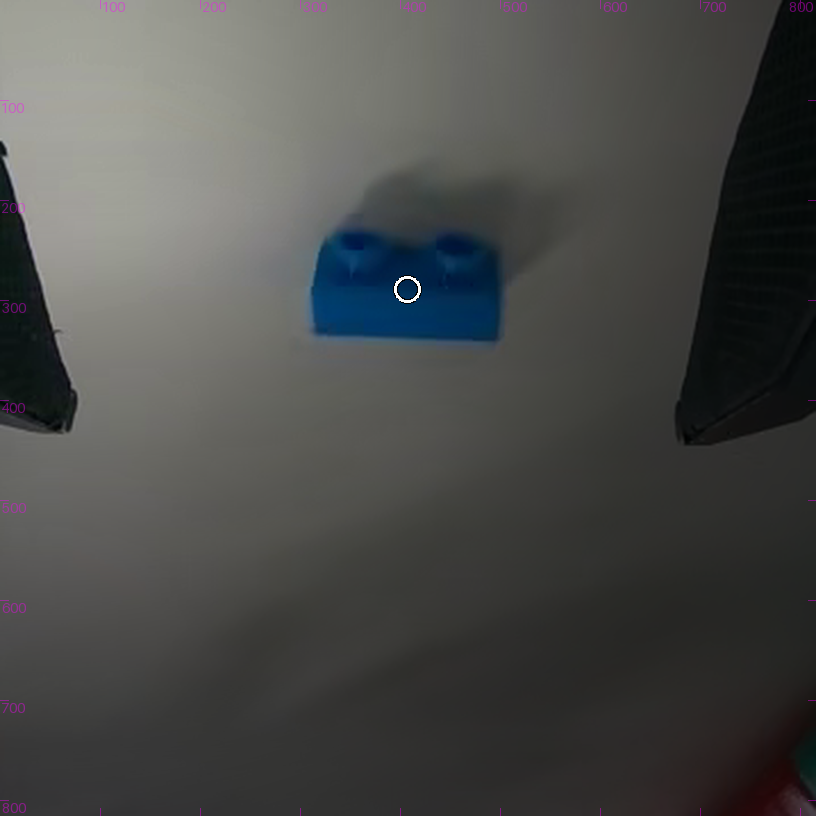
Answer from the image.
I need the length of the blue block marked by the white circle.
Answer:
3.4 cm
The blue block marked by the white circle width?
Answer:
1.7 cm
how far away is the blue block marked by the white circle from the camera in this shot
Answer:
15.8 cm
